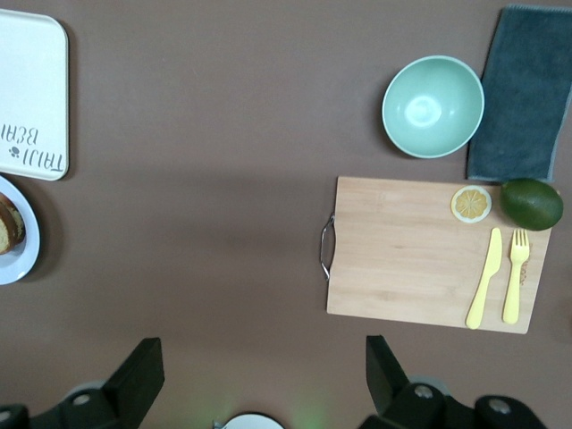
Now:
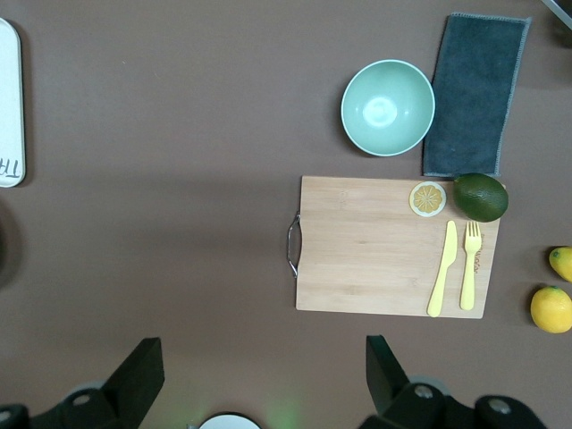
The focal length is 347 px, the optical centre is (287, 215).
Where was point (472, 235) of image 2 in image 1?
[519, 244]
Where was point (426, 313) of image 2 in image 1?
[465, 324]
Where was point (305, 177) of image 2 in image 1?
[341, 177]
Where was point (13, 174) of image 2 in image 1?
[57, 168]
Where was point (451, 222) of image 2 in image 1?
[496, 230]
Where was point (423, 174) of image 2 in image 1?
[467, 178]
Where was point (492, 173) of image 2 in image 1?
[545, 179]
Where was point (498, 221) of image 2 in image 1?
[549, 230]
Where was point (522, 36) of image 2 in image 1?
out of view
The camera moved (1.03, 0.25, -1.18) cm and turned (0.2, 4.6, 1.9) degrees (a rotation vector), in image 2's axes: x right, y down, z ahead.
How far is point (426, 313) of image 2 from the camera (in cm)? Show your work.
Match in image 1: (465, 324)
Lens distortion: small
Corrected for the turn = (465, 324) rotated by (-0.2, -4.6, -1.9) degrees = (435, 316)
Parallax in x = 435 - 426 = 9 px, too small to triangulate
Depth by eye ~ 60.5 cm
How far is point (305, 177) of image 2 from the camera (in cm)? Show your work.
Match in image 1: (341, 177)
Lens distortion: small
Corrected for the turn = (341, 177) rotated by (-0.2, -4.6, -1.9) degrees = (311, 177)
Parallax in x = 311 - 305 = 6 px, too small to triangulate
Depth by eye ~ 56.2 cm
